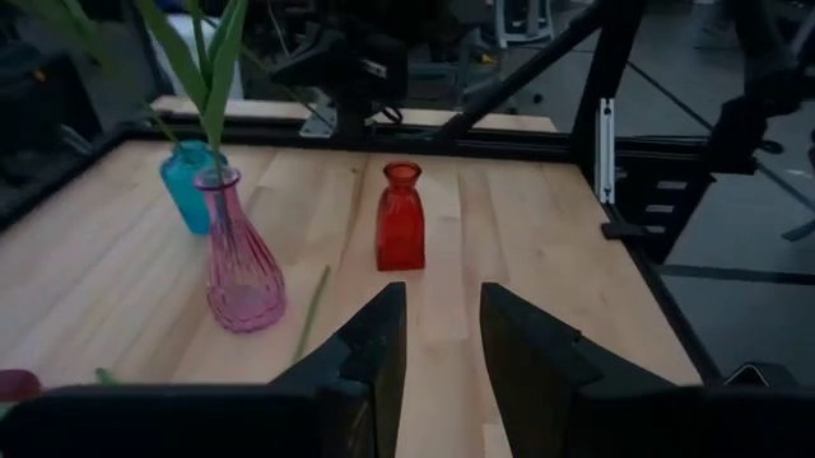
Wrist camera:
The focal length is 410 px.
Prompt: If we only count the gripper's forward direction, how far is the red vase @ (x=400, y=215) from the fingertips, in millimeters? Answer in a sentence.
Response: Measured along the approach axis, the fingertips are short of the red vase @ (x=400, y=215) by 298 mm.

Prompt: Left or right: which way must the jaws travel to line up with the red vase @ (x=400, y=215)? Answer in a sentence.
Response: To center on the red vase @ (x=400, y=215), the arm must translate left.

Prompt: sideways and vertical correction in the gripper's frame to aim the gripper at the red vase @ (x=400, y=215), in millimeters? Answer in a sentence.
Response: The in-plane displacement from the gripper axis to the red vase @ (x=400, y=215) amounts to 21 mm to the left and 69 mm down.

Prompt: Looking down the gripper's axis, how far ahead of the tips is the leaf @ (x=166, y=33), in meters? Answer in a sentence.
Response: The approach-axis offset between the TCP and the leaf @ (x=166, y=33) is 0.135 m.

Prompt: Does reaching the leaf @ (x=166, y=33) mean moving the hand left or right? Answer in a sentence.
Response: Aligning the TCP with the leaf @ (x=166, y=33) requires a shift to the left.

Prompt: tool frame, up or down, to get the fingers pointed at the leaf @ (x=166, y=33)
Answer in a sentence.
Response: In the tool frame, pointing straight at the leaf @ (x=166, y=33) requires the gripper to move up.

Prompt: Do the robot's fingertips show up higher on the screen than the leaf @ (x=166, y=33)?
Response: No.

